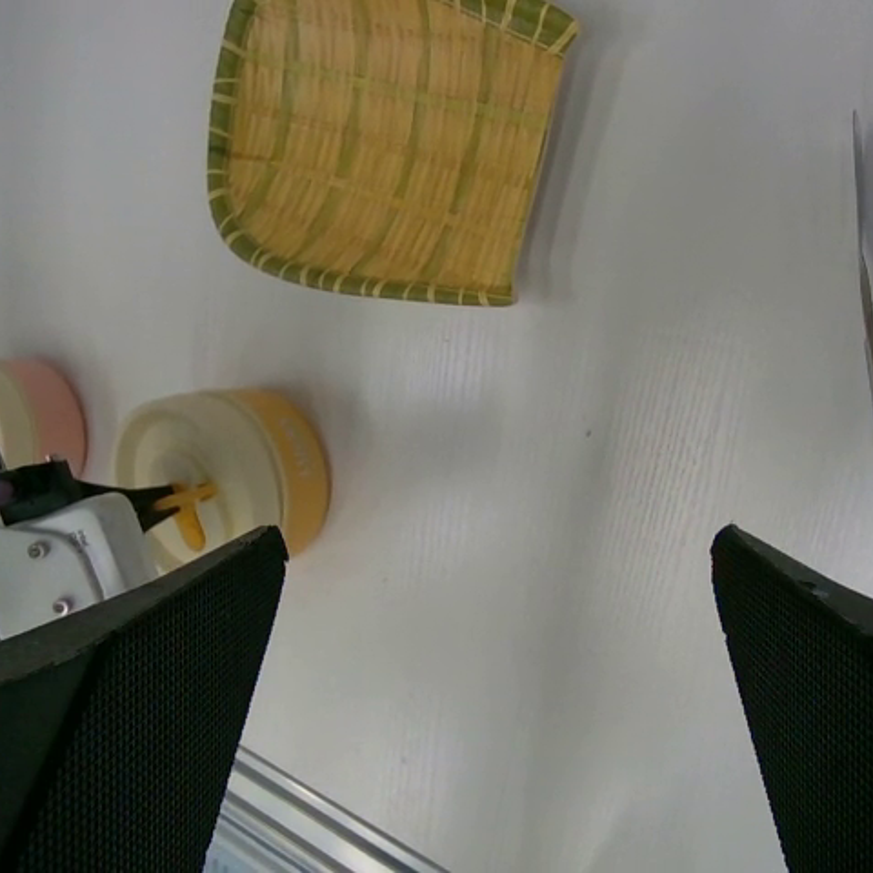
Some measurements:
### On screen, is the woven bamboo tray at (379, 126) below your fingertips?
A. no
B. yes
A

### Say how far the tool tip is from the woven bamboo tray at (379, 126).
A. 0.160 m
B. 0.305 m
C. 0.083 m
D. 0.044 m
B

